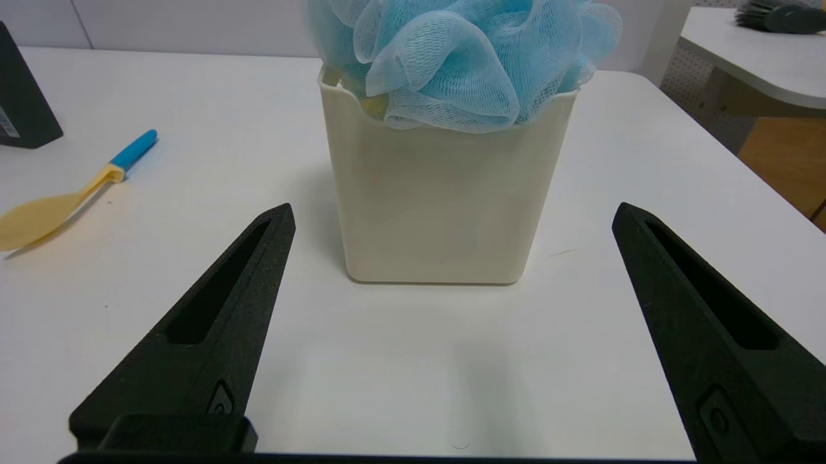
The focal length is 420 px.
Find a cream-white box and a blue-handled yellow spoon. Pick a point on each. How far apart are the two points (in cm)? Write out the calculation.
Cream-white box: pixel (446, 199), depth: about 21.1 cm
Blue-handled yellow spoon: pixel (71, 193), depth: about 33.0 cm
Difference in the image plane: about 29.0 cm
Depth difference = 33.0 - 21.1 = 11.9 cm
Distance = sqrt(difference in the image plane^2 + depth difference^2) = sqrt(29.0^2 + 11.9^2) = 31.3 cm
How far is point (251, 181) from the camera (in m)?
0.348
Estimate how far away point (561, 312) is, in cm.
24.3
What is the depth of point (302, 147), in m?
0.397
